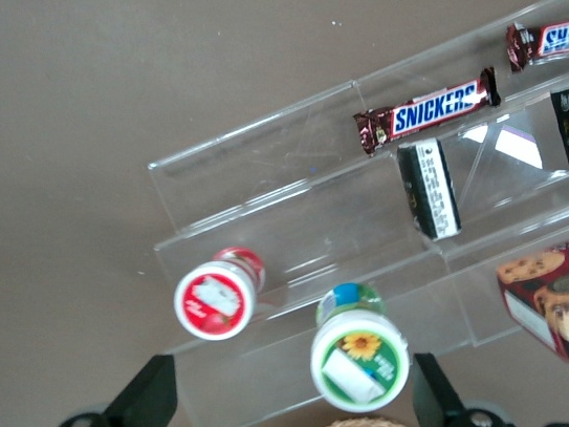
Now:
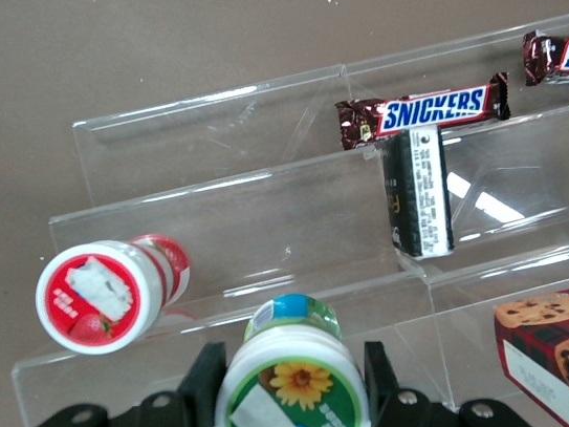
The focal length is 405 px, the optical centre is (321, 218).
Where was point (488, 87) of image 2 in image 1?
[479, 82]
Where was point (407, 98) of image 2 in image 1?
[411, 102]
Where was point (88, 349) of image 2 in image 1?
[216, 337]
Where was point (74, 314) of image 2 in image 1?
[203, 315]
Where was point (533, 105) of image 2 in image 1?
[521, 87]
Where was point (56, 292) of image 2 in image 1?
[188, 302]
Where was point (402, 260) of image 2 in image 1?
[424, 239]
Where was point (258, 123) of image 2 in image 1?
[291, 139]
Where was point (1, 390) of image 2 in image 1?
[131, 375]
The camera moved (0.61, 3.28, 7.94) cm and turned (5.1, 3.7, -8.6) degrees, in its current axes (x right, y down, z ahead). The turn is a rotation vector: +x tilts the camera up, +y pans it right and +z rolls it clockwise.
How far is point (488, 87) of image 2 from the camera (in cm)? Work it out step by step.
Same point in image 1: (479, 82)
Lens distortion: small
With the camera's turn undone = (479, 82) rotated by (-5.1, -3.7, 8.6) degrees = (461, 145)
Shift in y = 145 - 87 = 58 px
Pixels from centre = 145 - 218 = -73 px
Depth = (focal length * move down - pixels from centre * move ahead) / shift = (405 * 3.28 - (-73) * 7.94) / 58 = (1328.4 - (-579.62)) / 58 = 1908.02 / 58 = 32.9 cm
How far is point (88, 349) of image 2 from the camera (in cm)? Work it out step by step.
Same point in image 1: (216, 337)
Lens distortion: small
With the camera's turn undone = (216, 337) rotated by (-5.1, -3.7, 8.6) degrees = (164, 360)
Shift in x = 164 - 88 = 76 px
Pixels from centre = 164 - 321 = -157 px
Depth = (focal length * move right - pixels from centre * move ahead) / shift = (405 * 0.61 - (-157) * 7.94) / 76 = (247.05 - (-1246.58)) / 76 = 1493.63 / 76 = 19.7 cm
